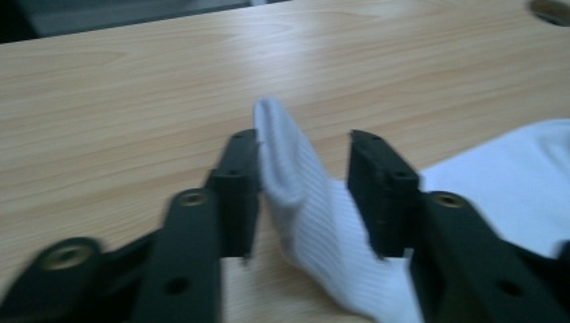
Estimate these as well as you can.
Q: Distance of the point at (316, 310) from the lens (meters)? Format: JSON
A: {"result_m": 0.141}
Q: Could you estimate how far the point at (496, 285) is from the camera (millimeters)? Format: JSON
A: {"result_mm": 52}
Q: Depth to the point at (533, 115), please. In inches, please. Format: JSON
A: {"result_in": 8.4}
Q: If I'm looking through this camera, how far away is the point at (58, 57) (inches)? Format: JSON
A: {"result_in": 9.1}
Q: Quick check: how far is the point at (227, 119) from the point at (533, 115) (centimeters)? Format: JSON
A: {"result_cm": 22.3}
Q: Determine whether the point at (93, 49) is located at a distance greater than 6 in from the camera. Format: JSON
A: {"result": true}
